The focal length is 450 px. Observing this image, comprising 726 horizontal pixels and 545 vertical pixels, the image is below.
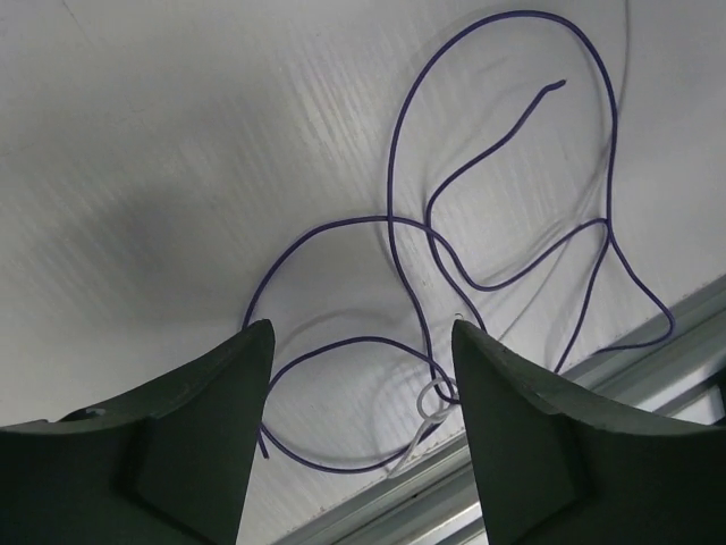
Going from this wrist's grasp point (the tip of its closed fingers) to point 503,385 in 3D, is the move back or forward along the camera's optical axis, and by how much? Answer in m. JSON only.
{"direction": "back", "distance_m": 0.054}

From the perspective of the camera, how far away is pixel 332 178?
146 mm

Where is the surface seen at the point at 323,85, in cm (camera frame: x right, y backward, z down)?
(-1.3, -13.7, -6.0)

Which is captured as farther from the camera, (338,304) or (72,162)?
(338,304)

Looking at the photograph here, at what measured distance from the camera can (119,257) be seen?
0.453 ft

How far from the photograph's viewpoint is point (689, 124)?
0.560 ft

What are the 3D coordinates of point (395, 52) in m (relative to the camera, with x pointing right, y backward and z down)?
(0.009, -0.139, -0.071)

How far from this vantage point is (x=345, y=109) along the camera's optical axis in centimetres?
14.1

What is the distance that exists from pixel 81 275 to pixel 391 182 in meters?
0.103

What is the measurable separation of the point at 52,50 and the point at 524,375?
0.481 feet

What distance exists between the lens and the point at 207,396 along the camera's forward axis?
90 mm

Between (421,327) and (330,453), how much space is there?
0.206 feet

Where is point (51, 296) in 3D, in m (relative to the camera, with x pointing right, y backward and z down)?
(-0.098, -0.137, 0.005)

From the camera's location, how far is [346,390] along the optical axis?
0.561 ft

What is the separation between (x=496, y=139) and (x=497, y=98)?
13mm

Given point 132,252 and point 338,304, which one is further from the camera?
point 338,304

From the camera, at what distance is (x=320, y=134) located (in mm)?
141

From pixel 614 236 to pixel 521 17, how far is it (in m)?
0.090

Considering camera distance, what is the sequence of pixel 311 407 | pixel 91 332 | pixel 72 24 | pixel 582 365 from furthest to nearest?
1. pixel 582 365
2. pixel 311 407
3. pixel 91 332
4. pixel 72 24

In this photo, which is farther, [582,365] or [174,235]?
[582,365]

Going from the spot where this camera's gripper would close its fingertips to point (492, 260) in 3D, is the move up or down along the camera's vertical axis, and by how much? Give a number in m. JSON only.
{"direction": "up", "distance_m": 0.024}

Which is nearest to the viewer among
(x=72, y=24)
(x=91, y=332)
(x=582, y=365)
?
(x=72, y=24)

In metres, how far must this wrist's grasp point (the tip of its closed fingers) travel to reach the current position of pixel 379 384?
0.035

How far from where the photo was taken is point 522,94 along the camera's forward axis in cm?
15.2

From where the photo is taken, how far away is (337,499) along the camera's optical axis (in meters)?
0.186

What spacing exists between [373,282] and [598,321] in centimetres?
10.3

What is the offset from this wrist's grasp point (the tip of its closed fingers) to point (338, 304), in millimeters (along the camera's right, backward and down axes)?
(-8, -10, -8)
